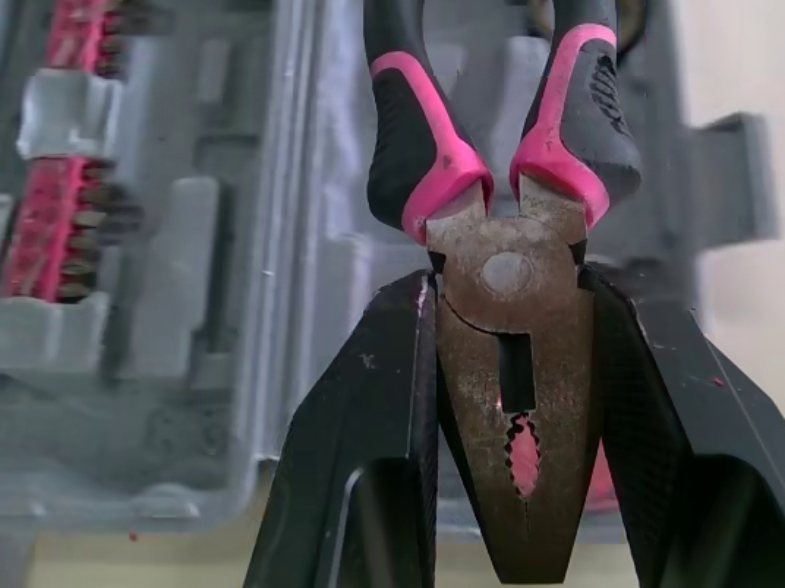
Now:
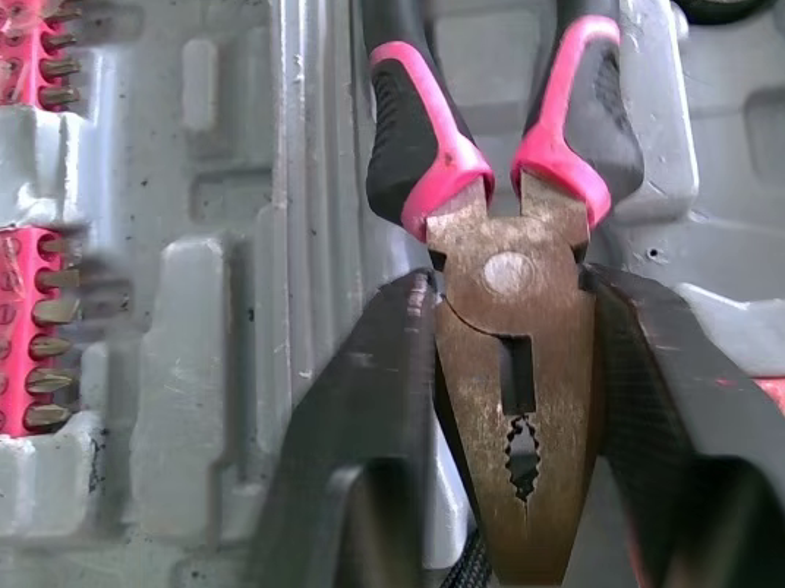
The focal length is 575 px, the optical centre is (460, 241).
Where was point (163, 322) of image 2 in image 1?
[169, 231]
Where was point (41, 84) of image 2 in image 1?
[96, 57]
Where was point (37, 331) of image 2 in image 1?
[73, 231]
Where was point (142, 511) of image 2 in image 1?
[135, 362]
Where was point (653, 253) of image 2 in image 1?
hidden
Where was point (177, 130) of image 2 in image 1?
[191, 102]
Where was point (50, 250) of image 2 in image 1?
[89, 175]
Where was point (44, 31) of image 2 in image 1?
[103, 21]
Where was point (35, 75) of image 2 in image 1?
[93, 51]
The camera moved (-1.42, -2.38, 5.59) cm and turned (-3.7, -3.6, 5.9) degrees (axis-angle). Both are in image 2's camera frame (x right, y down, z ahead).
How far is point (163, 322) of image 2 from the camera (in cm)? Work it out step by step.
In image 1: (169, 231)
Lens distortion: small
Without the rotation = (169, 231) rotated by (3.7, 3.6, -5.9) degrees = (211, 222)
Shift in y = 222 − 322 = -100 px
Pixels from centre = 222 − 241 = -19 px
Depth = (focal length × move down − pixels from centre × move ahead) / shift = (575 × (-2.38) − (-19) × 5.59) / (-100) = (-1368.5 − (-106.21)) / (-100) = -1262.29 / (-100) = 12.6 cm
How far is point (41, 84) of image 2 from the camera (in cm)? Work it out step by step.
In image 1: (96, 57)
Lens distortion: too large to triangulate
Depth by eye ≈ 14.5 cm
